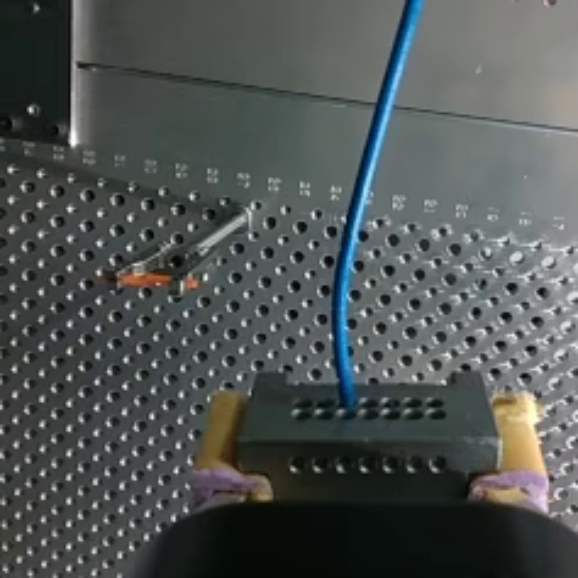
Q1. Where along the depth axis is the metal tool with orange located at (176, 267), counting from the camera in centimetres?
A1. 35.9 centimetres

